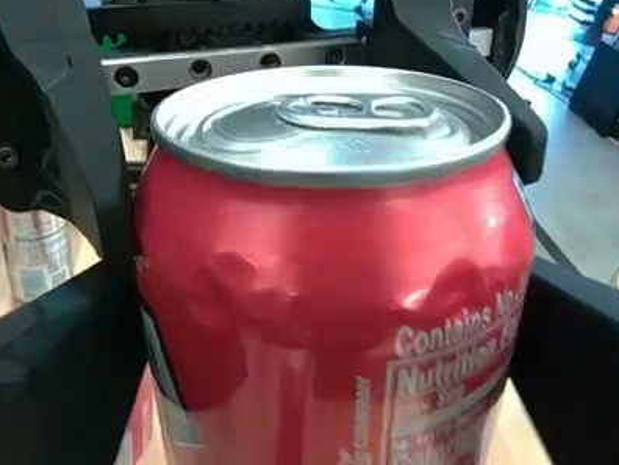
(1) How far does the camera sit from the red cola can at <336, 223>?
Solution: 6.6 centimetres
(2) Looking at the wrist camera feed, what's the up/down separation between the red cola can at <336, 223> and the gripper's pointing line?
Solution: up 2.7 centimetres
